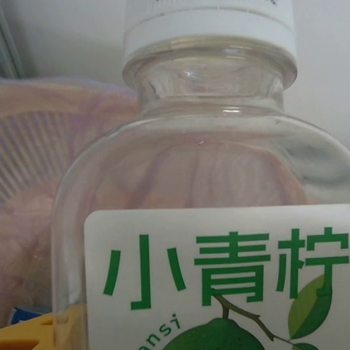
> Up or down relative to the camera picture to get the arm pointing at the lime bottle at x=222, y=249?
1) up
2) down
1
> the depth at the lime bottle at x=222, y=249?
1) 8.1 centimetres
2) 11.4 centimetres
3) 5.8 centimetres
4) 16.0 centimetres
3
